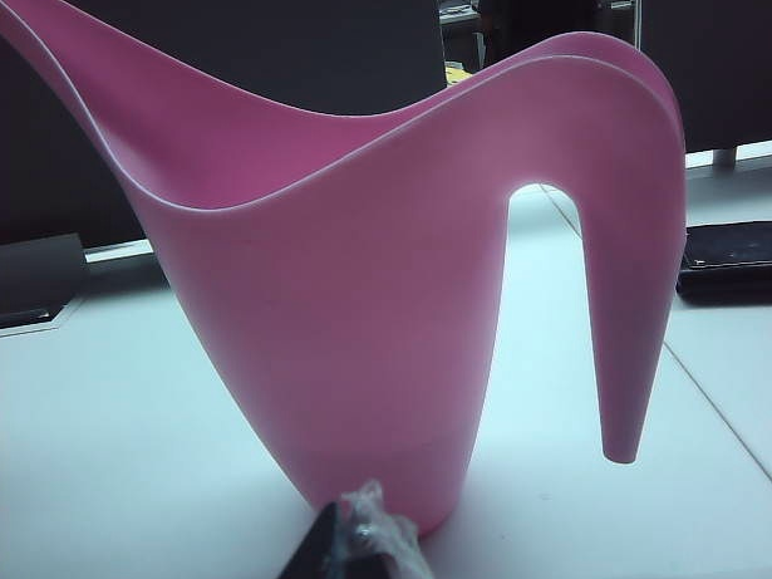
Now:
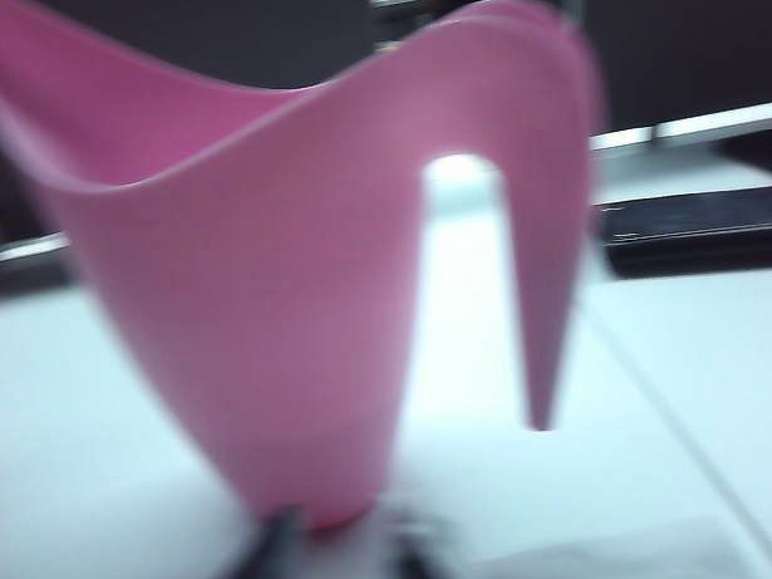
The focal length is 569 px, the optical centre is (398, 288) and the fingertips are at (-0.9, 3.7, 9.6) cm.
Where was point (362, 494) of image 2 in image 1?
[436, 510]
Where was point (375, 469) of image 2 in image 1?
[450, 486]
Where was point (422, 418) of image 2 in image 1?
[492, 437]
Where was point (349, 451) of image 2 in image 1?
[429, 466]
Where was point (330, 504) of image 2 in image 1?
[406, 516]
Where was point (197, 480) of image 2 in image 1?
[276, 480]
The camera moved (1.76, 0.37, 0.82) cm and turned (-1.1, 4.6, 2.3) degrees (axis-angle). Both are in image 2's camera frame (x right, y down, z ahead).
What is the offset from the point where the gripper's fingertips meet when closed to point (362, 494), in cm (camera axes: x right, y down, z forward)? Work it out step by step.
Same point in image 1: (436, 510)
Lens distortion: small
Without the rotation = (436, 510) rotated by (1.1, -4.6, -2.3) degrees = (399, 496)
Parallax in x = 399 - 362 = 37 px
Pixels from centre = 399 - 398 = 1 px
Depth = (focal length * move right - pixels from centre * move ahead) / parallax = (569 * 1.76 - 1 * 0.82) / 37 = (1001.44 - 0.82) / 37 = 1000.62 / 37 = 27.0 cm
Right of the camera = (x - centre x) * depth / focal length = (362 - 398) * 27.0 / 569 = -1.7 cm
Down from the camera = (y - centre y) * depth / focal length = (494 - 288) * 27.0 / 569 = 9.8 cm
Offset = (right, down, depth) - fingertips = (-1.7, 9.8, 27.0) - (-0.9, 3.7, 9.6) = (-0.8, 6.1, 17.4) cm
Between the fingers? no
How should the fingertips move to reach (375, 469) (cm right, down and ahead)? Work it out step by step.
Same point in image 1: (450, 486)
Lens distortion: small
Without the rotation = (450, 486) rotated by (1.1, -4.6, -2.3) degrees = (412, 472)
Parallax in x = 412 - 375 = 37 px
Pixels from centre = 412 - 398 = 14 px
Depth = (focal length * move right - pixels from centre * move ahead) / parallax = (569 * 1.76 - 14 * 0.82) / 37 = (1001.44 - 11.48) / 37 = 989.96 / 37 = 26.8 cm
Right of the camera = (x - centre x) * depth / focal length = (375 - 398) * 26.8 / 569 = -1.1 cm
Down from the camera = (y - centre y) * depth / focal length = (469 - 288) * 26.8 / 569 = 8.5 cm
Offset = (right, down, depth) - fingertips = (-1.1, 8.5, 26.8) - (-0.9, 3.7, 9.6) = (-0.2, 4.8, 17.2) cm
Between the fingers? no
